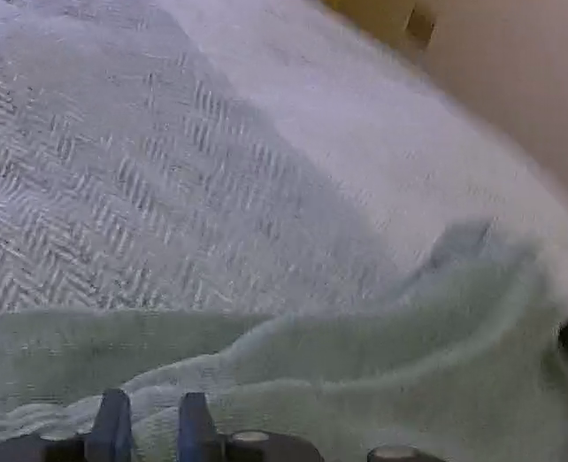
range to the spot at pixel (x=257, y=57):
22 inches.
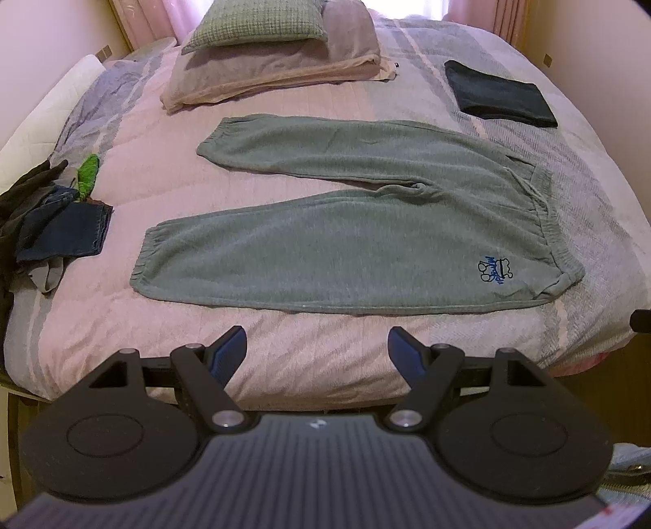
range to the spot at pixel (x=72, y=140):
34 inches.
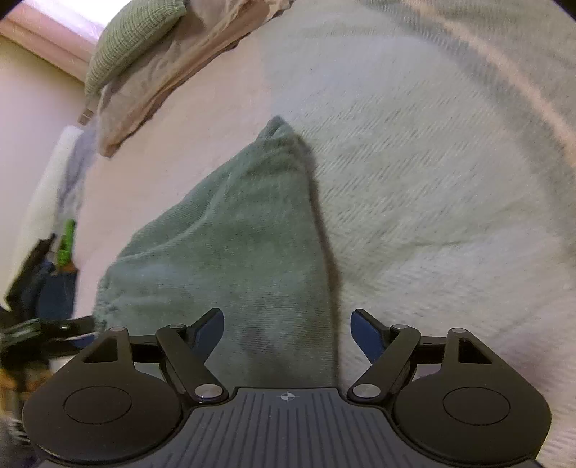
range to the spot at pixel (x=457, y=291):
5 inches.
